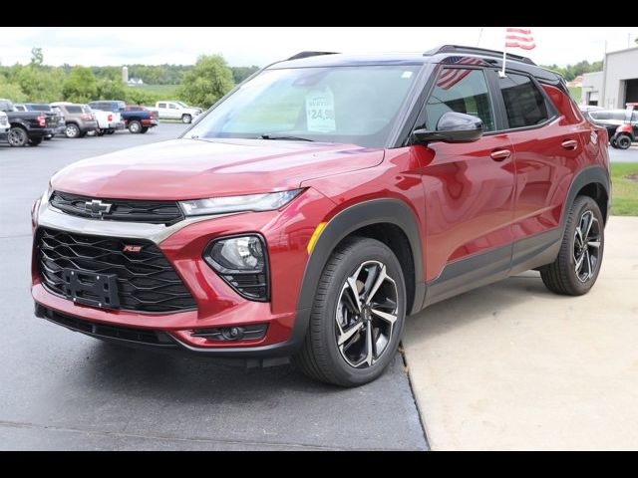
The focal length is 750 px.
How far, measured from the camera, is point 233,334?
3498 mm

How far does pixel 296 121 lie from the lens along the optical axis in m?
4.62

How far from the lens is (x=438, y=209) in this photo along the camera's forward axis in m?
4.32

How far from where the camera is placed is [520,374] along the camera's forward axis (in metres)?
4.24

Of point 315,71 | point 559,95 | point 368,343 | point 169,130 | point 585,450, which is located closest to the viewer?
point 585,450

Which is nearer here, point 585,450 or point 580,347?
point 585,450

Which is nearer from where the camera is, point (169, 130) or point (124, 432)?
point (124, 432)

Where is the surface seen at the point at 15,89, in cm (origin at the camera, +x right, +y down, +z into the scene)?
(-2572, -1271, 6356)

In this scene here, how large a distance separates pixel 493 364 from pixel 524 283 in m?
2.21

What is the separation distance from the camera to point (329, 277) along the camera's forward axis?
3719 millimetres

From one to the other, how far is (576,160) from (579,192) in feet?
1.28

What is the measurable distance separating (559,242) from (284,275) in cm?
289

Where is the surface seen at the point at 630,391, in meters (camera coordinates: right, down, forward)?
(1.66, 0.82, 4.01)

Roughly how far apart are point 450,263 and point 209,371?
1.56m

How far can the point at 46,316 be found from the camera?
397cm

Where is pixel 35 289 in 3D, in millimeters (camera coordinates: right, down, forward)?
(-1526, 271, 4035)

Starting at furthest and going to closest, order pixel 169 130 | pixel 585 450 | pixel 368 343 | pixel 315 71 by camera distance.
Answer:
pixel 169 130 → pixel 315 71 → pixel 368 343 → pixel 585 450

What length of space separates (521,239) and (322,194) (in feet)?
6.68

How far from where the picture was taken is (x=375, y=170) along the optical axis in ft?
13.0

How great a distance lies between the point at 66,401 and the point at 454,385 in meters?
2.05

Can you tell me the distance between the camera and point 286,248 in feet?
11.4

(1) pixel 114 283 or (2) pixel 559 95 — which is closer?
(1) pixel 114 283

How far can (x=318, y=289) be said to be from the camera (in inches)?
146
